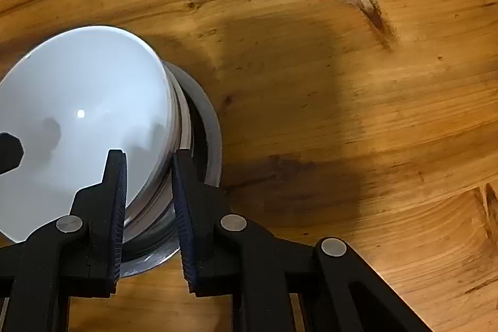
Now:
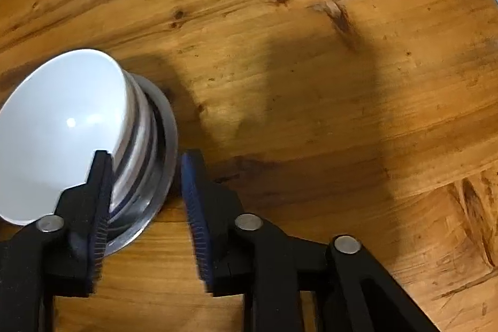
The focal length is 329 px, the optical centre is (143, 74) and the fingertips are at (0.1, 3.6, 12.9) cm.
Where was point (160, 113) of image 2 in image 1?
[196, 105]
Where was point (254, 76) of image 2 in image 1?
[287, 68]
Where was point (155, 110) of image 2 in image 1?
[189, 102]
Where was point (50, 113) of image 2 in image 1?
[56, 100]
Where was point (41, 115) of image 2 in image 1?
[45, 102]
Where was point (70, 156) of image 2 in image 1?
[81, 154]
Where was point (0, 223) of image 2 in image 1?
out of view
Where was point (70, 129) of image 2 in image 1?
[80, 121]
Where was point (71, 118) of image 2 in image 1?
[81, 108]
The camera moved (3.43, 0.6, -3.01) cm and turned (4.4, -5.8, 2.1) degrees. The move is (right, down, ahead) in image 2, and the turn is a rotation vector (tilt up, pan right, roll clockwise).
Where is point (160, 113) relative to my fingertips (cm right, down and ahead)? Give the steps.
Match in image 1: (196, 105)
Lens distortion: small
Without the rotation = (196, 105) rotated by (-4.4, 5.8, -2.1) degrees = (233, 129)
Disparity in x = 233 − 160 = 73 px
Pixels from centre = 233 − 143 = 90 px
Depth = (focal length × move right − pixels from centre × move ahead) ÷ disparity = (329 × 3.43 − 90 × (-3.01)) ÷ 73 = (1128.47 − (-270.9)) ÷ 73 = 1399.37 ÷ 73 = 19.2 cm
Right of the camera = (x − centre x) × depth ÷ focal length = (160 − 143) × 19.2 ÷ 329 = 1.0 cm
Down from the camera = (y − centre y) × depth ÷ focal length = (113 − 74) × 19.2 ÷ 329 = 2.3 cm
Offset = (right, down, depth) − fingertips = (1.0, 2.3, 19.2) − (0.1, 3.6, 12.9) = (0.9, -1.3, 6.3) cm
Would the fingertips close on that exact spot? no
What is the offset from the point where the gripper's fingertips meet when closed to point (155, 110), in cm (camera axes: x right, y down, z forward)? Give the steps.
Match in image 1: (189, 102)
Lens distortion: small
Without the rotation = (189, 102) rotated by (-4.4, 5.8, -2.1) degrees = (226, 126)
Disparity in x = 226 − 155 = 71 px
Pixels from centre = 226 − 143 = 83 px
Depth = (focal length × move right − pixels from centre × move ahead) ÷ disparity = (329 × 3.43 − 83 × (-3.01)) ÷ 71 = (1128.47 − (-249.83)) ÷ 71 = 1378.3 ÷ 71 = 19.4 cm
Right of the camera = (x − centre x) × depth ÷ focal length = (155 − 143) × 19.4 ÷ 329 = 0.7 cm
Down from the camera = (y − centre y) × depth ÷ focal length = (110 − 74) × 19.4 ÷ 329 = 2.1 cm
Offset = (right, down, depth) − fingertips = (0.7, 2.1, 19.4) − (0.1, 3.6, 12.9) = (0.6, -1.5, 6.5) cm
Would the fingertips close on that exact spot? no
